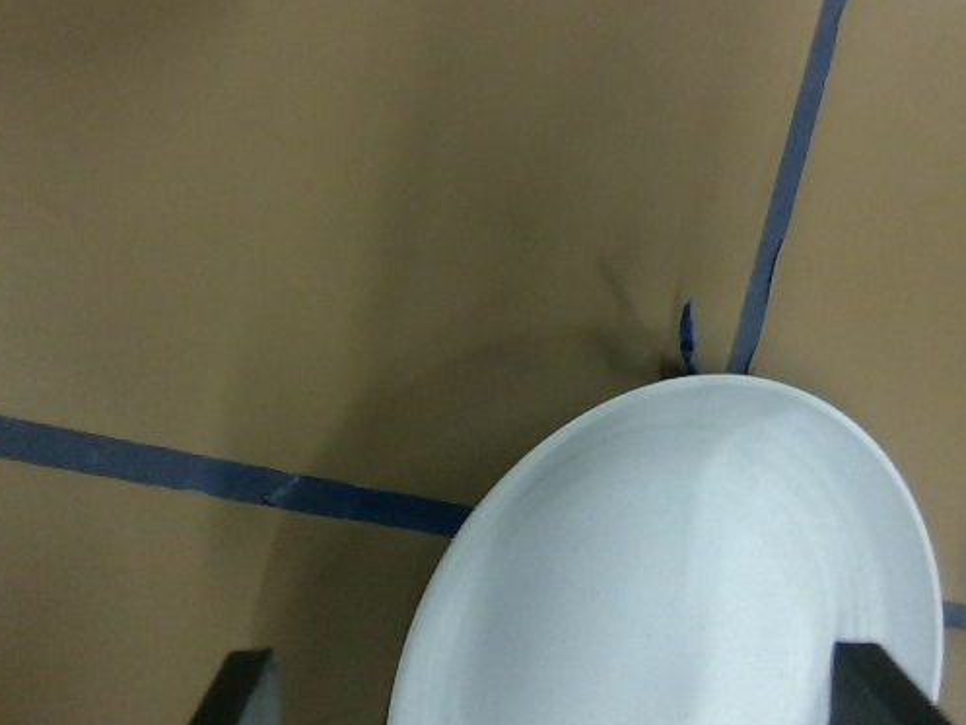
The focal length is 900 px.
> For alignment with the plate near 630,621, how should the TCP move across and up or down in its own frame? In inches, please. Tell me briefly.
Move 1.4 inches right and 1.8 inches down.
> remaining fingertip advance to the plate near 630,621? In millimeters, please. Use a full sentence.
The forward offset of the plate near 630,621 from the gripper's fingertips along the gripper's pointing direction is 122 millimeters.
